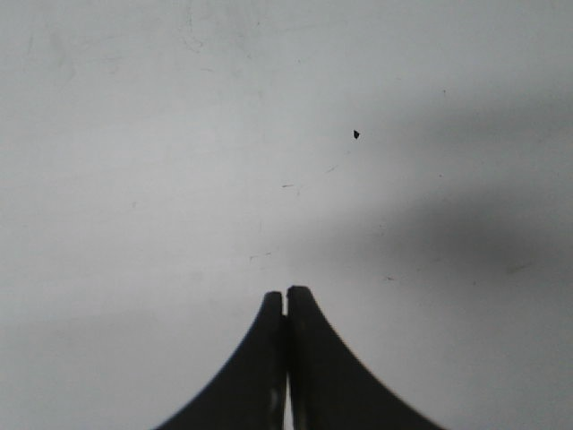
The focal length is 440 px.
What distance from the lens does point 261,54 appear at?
0.957 feet

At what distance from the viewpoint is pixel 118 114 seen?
0.30 metres

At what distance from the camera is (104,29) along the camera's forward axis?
29.8 cm

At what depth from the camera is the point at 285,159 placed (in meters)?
0.30

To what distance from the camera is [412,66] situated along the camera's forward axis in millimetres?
284

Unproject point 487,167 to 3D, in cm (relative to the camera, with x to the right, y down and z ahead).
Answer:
(13.3, -2.4, 28.9)

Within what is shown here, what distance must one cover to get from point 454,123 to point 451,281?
0.11 m

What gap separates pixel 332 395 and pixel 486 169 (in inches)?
10.18

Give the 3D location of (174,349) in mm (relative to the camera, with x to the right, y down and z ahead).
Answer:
(-80, 106, 323)

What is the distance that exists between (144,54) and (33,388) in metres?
0.26

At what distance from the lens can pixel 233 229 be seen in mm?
309

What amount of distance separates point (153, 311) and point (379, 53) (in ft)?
0.78

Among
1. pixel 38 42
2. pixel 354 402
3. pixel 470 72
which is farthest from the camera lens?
pixel 38 42

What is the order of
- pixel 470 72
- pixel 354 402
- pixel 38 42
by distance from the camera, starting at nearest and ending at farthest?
1. pixel 354 402
2. pixel 470 72
3. pixel 38 42

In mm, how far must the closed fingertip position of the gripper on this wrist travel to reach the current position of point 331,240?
190

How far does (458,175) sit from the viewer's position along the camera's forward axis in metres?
0.29

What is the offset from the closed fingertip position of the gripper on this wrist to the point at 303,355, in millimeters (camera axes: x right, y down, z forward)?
(1, -4, -34)

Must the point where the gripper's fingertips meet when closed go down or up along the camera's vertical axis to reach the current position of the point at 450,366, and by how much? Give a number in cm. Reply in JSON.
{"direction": "down", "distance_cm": 8.0}

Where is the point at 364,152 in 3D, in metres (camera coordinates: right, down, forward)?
(0.054, -0.035, 0.294)

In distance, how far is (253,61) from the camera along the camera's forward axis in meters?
0.29

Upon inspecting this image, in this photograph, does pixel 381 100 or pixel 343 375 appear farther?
pixel 381 100

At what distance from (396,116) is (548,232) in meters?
0.12

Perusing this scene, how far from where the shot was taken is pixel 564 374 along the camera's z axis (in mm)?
300

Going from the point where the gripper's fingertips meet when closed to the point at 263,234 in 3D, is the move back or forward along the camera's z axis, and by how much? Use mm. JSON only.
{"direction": "forward", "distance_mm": 191}

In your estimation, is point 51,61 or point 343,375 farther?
point 51,61

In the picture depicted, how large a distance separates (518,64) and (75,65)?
0.29 m
